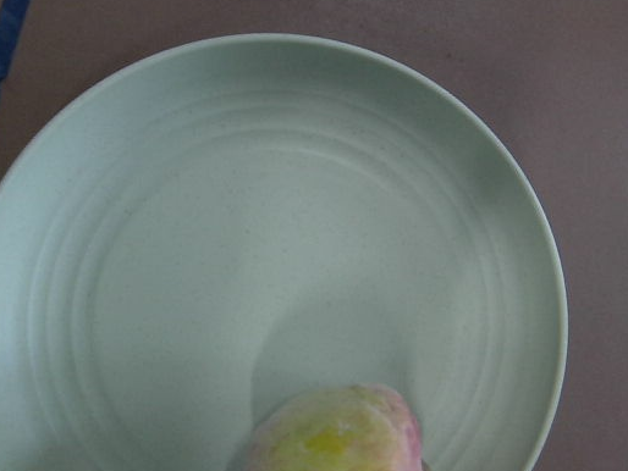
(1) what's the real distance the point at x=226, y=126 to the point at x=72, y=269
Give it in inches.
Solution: 3.3
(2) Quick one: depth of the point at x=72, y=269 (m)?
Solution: 0.228
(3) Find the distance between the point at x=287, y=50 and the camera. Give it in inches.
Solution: 8.3
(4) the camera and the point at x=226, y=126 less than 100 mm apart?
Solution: No.
